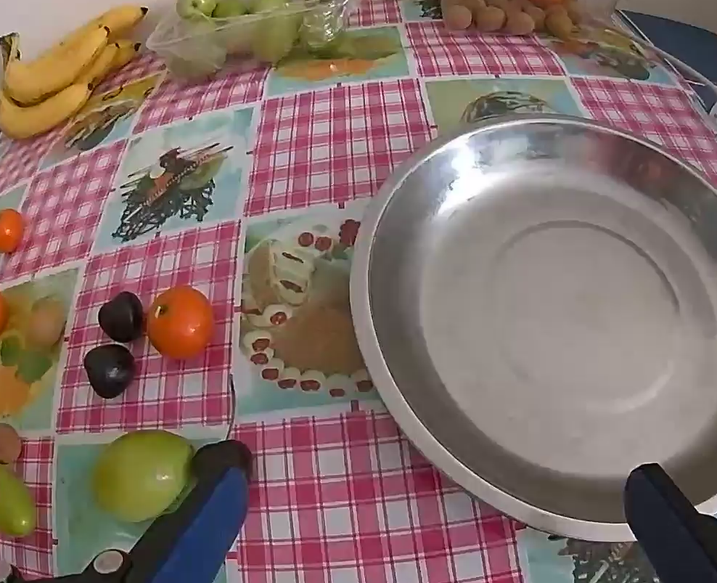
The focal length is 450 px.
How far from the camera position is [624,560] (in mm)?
137

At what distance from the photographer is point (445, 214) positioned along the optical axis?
0.234 meters

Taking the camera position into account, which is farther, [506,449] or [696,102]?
[696,102]

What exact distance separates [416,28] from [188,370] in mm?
355

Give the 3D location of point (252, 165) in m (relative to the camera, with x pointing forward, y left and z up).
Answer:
(0.284, 0.072, 0.084)

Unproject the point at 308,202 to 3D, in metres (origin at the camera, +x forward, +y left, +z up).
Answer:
(0.259, 0.030, 0.052)

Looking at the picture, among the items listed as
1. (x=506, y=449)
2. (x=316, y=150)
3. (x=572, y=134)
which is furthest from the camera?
(x=316, y=150)

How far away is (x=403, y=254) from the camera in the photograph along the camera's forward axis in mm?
216

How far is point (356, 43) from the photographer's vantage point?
359mm

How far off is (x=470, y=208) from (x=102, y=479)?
0.230 meters

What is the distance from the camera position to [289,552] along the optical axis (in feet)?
0.534

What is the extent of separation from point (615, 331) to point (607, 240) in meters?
0.057

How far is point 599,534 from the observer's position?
122mm

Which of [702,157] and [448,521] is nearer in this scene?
[448,521]

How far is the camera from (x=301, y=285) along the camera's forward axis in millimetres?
230

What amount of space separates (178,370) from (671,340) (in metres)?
0.255

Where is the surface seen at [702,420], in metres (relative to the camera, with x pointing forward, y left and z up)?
(0.160, -0.163, -0.059)

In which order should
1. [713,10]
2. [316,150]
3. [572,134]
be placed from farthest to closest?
[713,10], [316,150], [572,134]

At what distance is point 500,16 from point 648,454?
0.378m

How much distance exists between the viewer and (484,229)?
0.760 ft

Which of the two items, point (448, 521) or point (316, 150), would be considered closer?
point (448, 521)

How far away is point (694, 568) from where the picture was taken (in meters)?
0.051

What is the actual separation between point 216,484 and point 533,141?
237mm
